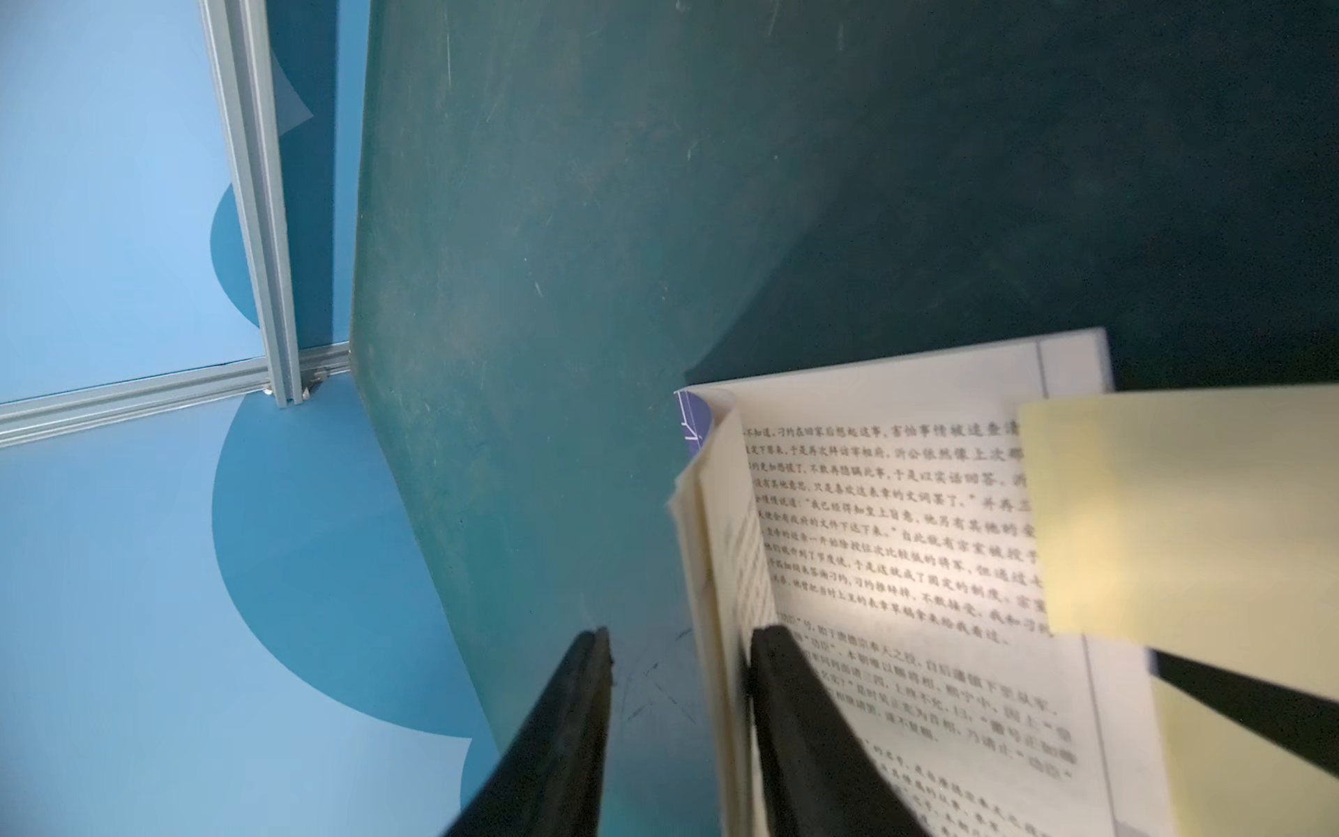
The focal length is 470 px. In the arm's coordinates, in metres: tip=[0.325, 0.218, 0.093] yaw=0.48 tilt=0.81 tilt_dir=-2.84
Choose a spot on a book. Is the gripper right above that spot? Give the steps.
Book: at (853, 507)
Where the gripper would land: (857, 512)
Offset right in the picture: about -0.001 m
Offset up in the picture: about 0.000 m
Picture right, in the arm's axes = (cos(yaw), sin(yaw)) = (cos(0.48), sin(0.48)) = (0.887, 0.462)
Picture up, in the arm's axes = (-sin(yaw), cos(yaw)) = (-0.462, 0.887)
Move = offset right * picture right + offset up * picture up = -0.001 * (0.887, 0.462) + 0.000 * (-0.462, 0.887) = (-0.001, 0.000) m
Goal = tip + move = (0.325, 0.218) + (-0.001, 0.000) = (0.324, 0.218) m
Distance to move = sqrt((-0.001)^2 + 0.000^2) = 0.001 m
Lined up (within 0.02 m)? 0.001 < 0.02, so yes
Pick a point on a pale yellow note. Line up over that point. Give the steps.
Pale yellow note: at (1183, 489)
Where the gripper would land: (857, 512)
Offset right in the picture: about 0.064 m
Offset up in the picture: about 0.032 m
Picture right, in the arm's axes = (cos(yaw), sin(yaw)) = (cos(0.48), sin(0.48)) = (0.887, 0.462)
Picture up, in the arm's axes = (-sin(yaw), cos(yaw)) = (-0.462, 0.887)
Move = offset right * picture right + offset up * picture up = 0.064 * (0.887, 0.462) + 0.032 * (-0.462, 0.887) = (0.042, 0.058) m
Goal = tip + move = (0.325, 0.218) + (0.042, 0.058) = (0.367, 0.276) m
Distance to move = sqrt(0.042^2 + 0.058^2) = 0.072 m
Lined up already (within 0.02 m)? 0.072 >= 0.02, so no
